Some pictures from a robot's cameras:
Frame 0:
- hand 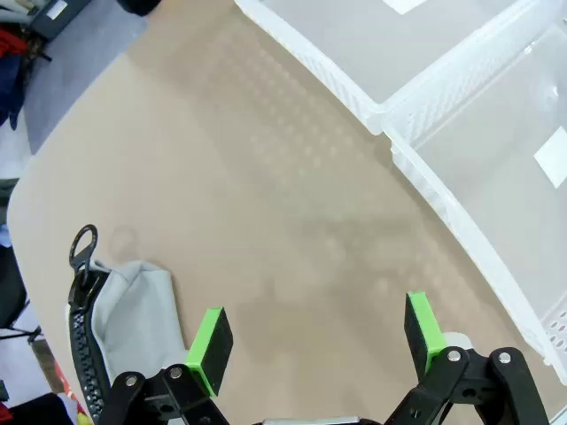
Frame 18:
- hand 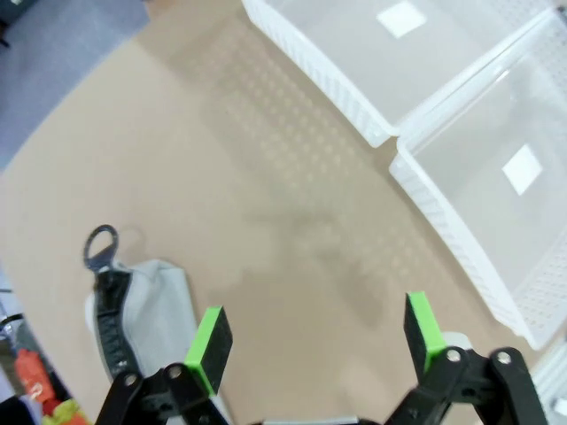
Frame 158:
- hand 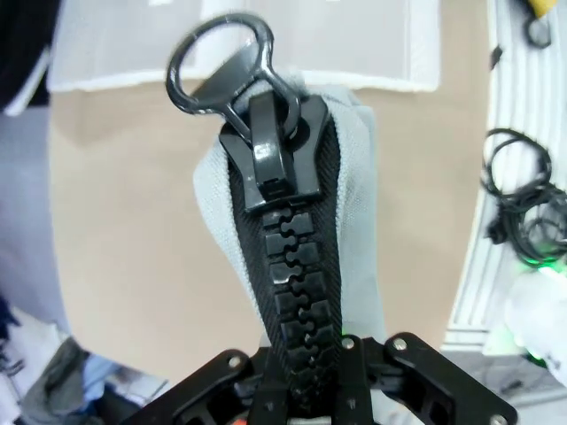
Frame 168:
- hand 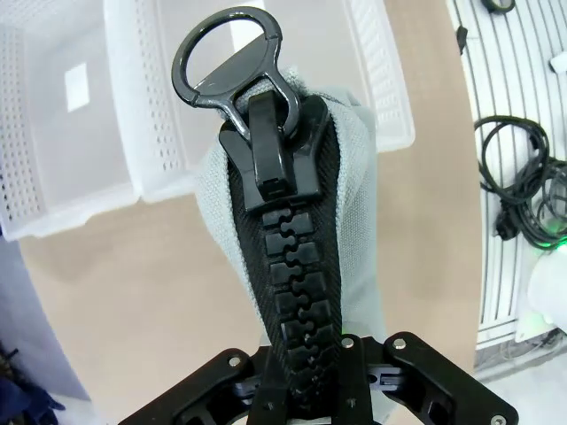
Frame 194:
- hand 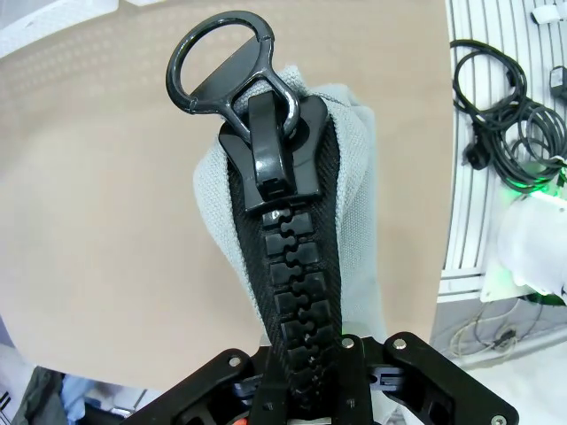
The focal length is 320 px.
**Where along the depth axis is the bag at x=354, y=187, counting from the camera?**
97 millimeters

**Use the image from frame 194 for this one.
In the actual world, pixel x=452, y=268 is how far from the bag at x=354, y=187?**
446 millimeters

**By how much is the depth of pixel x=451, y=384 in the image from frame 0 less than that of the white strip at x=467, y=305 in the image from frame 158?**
421 millimeters

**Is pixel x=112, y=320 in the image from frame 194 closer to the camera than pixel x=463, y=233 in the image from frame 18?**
no

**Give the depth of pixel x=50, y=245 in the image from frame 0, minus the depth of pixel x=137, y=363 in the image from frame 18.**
116 millimeters

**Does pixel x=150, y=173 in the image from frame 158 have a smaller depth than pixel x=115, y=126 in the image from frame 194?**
no

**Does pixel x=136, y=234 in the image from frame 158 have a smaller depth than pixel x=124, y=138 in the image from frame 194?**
no

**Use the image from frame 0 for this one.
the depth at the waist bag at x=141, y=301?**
253 millimeters

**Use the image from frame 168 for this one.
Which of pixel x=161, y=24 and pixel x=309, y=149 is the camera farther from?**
pixel x=161, y=24

